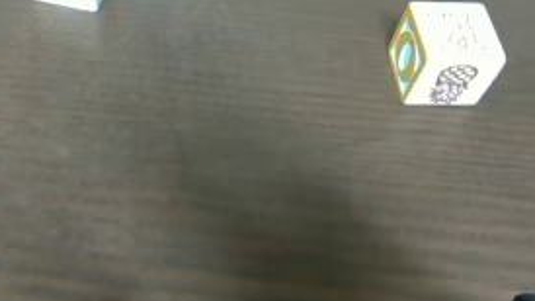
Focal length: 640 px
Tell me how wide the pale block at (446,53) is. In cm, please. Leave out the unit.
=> 4.3
